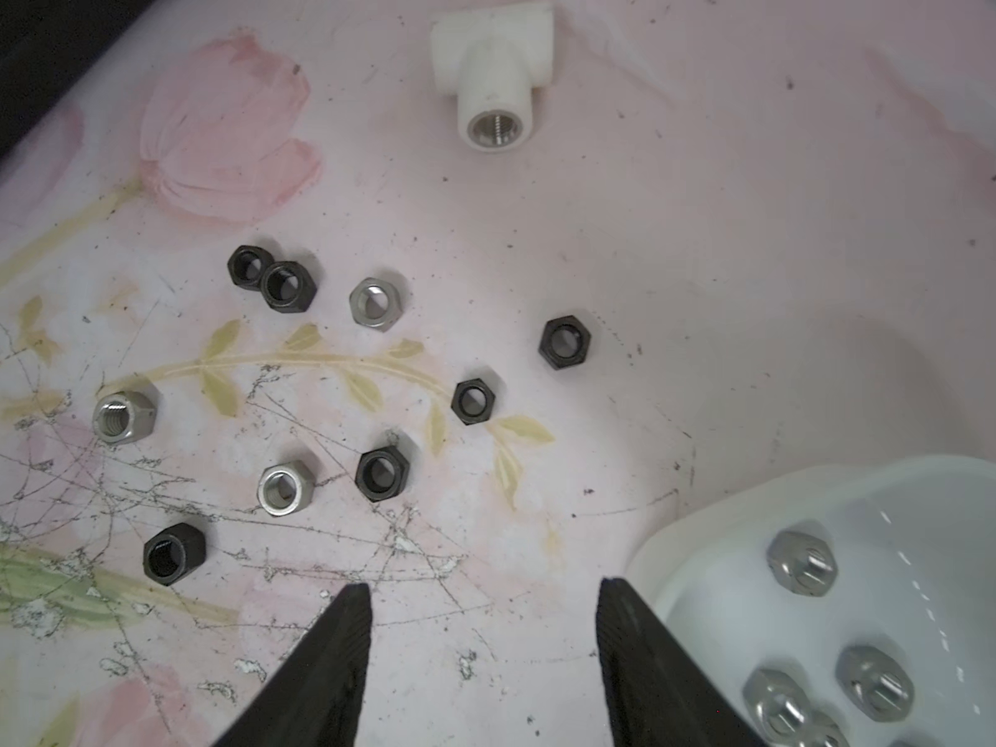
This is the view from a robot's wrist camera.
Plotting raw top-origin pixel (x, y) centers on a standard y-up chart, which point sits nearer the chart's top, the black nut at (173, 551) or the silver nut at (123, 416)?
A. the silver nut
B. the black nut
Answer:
B. the black nut
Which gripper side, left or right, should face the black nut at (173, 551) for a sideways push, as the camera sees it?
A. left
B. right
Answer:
A. left
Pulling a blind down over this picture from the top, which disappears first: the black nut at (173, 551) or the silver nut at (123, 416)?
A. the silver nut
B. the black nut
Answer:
A. the silver nut
